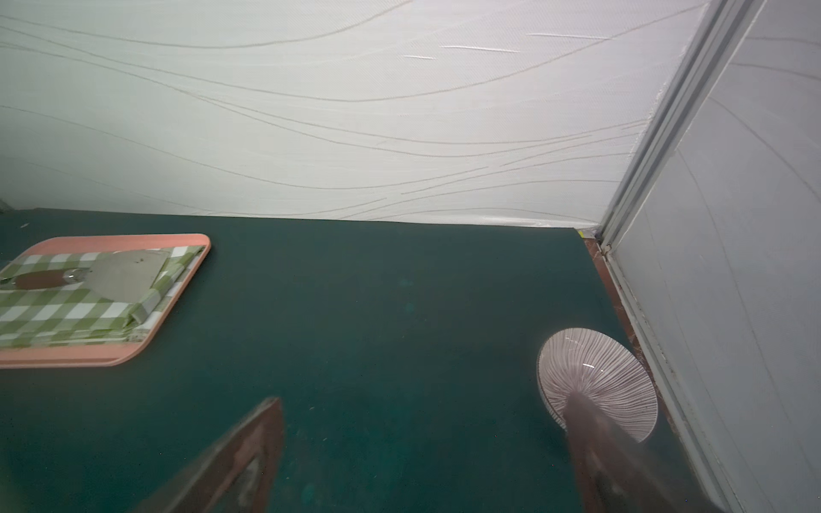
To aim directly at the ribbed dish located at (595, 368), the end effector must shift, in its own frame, down.
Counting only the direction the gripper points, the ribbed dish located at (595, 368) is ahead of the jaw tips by 18.6 centimeters.
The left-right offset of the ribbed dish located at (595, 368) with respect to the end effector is 20.8 centimeters to the right.
